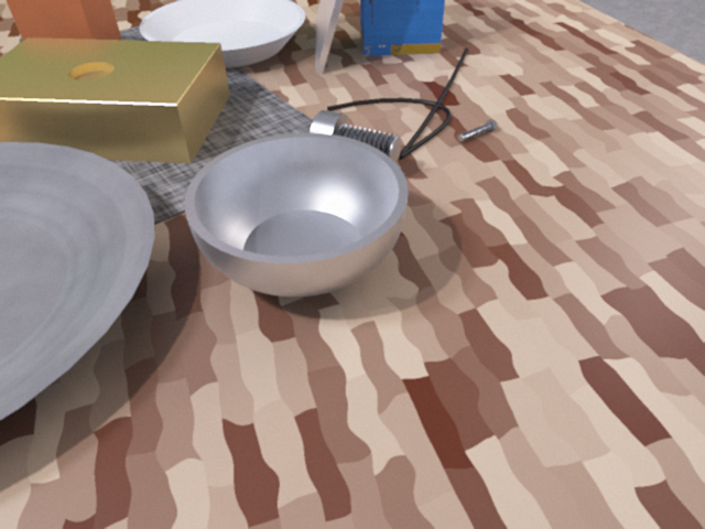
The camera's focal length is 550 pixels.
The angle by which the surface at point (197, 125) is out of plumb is 0°.
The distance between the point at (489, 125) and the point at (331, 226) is 15.6 centimetres.
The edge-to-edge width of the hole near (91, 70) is 2.9 centimetres.
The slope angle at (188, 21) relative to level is 46°.
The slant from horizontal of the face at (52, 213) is 19°.
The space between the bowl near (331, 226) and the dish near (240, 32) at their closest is 17.7 centimetres.
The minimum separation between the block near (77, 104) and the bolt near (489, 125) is 17.4 centimetres.
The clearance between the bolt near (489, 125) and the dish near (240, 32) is 18.3 centimetres.
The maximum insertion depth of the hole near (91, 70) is 0.6 centimetres.
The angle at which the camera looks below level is 43°.
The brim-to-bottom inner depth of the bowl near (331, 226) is 3.6 centimetres.
